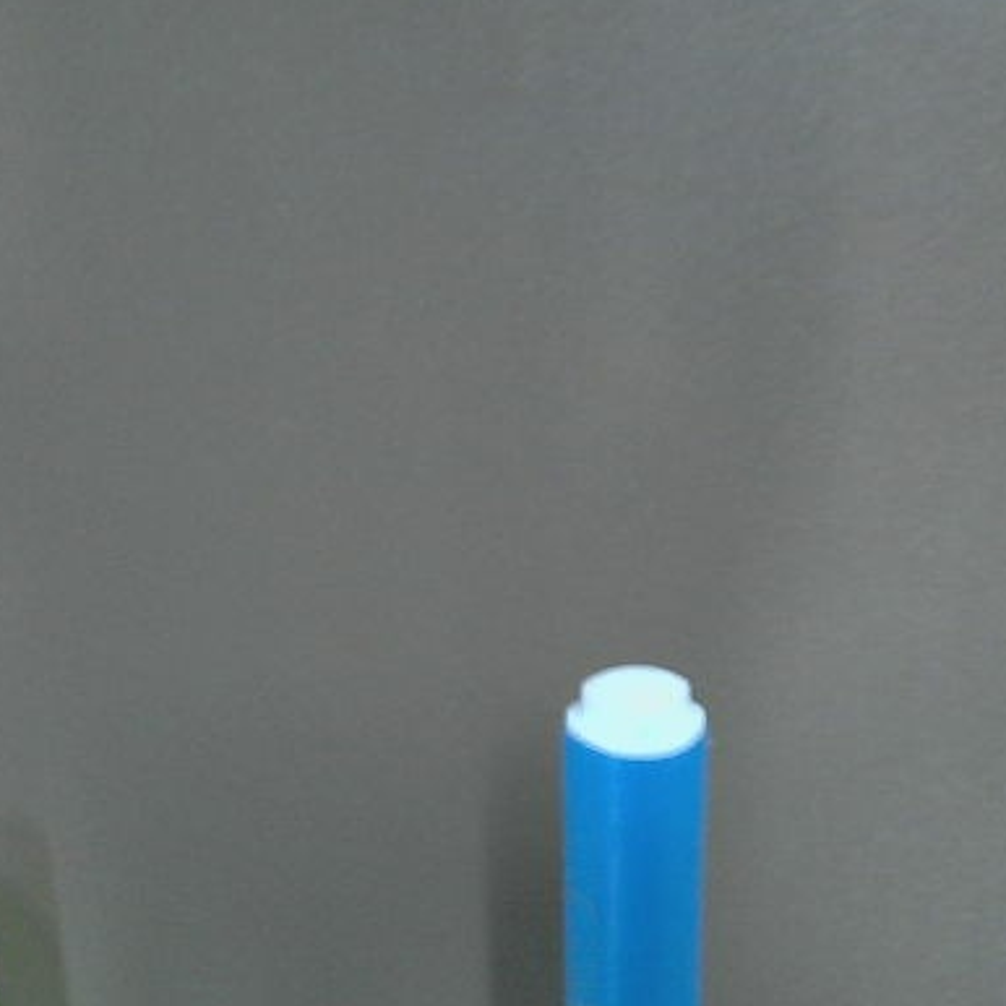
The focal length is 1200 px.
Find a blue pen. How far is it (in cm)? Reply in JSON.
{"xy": [637, 731], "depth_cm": 13.2}
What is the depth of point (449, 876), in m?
0.208
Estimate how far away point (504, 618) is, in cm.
20.1
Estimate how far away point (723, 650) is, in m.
0.198
